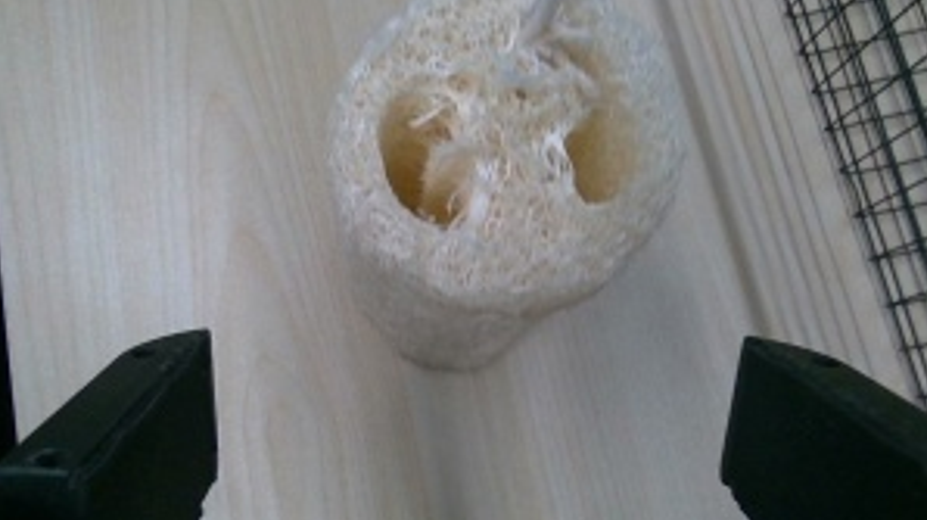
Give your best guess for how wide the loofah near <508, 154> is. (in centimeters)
~6.1 cm
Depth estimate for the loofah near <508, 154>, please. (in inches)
~4.5 in
